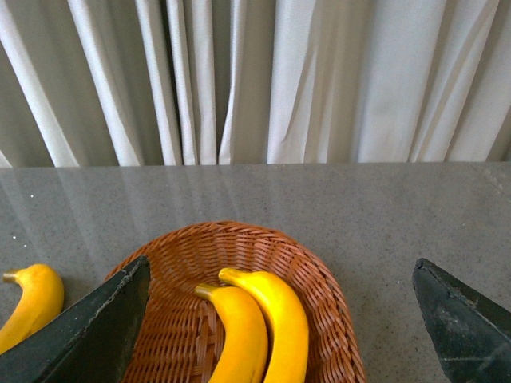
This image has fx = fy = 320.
the banana located at (40, 305) approach depth from the jaw tips: 15 cm
the wicker basket located at (180, 342) forward distance from tips along the gripper's pointing direction: 12 cm
TCP lateral offset to the banana located at (40, 305): 23 cm to the left
required lateral move for the wicker basket located at (180, 342): left
